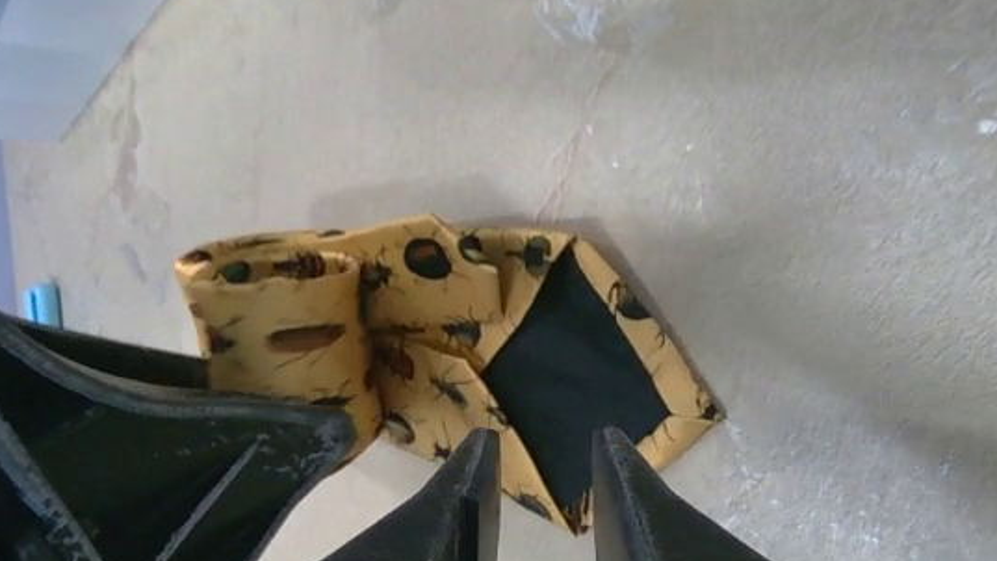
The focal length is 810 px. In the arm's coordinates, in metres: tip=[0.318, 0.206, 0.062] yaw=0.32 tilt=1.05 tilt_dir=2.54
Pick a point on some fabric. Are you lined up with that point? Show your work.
Fabric: at (453, 329)
Spot straight below the gripper: (697, 409)
Error right in the image ≈ -0.078 m
Error up in the image ≈ 0.013 m
Image right, in the arm's axes = (cos(yaw), sin(yaw)) = (cos(0.32), sin(0.32)) = (0.949, 0.315)
Image up, in the arm's axes = (-sin(yaw), cos(yaw)) = (-0.315, 0.949)
Move = error right × image right + error up × image up = -0.078 × (0.949, 0.315) + 0.013 × (-0.315, 0.949) = (-0.078, -0.012) m
Goal = tip + move = (0.318, 0.206) + (-0.078, -0.012) = (0.240, 0.194) m
Length of the move = √((-0.078)² + (-0.012)²) = 0.079 m
Lined up (within 0.02 m)? 0.079 ≥ 0.02, so no
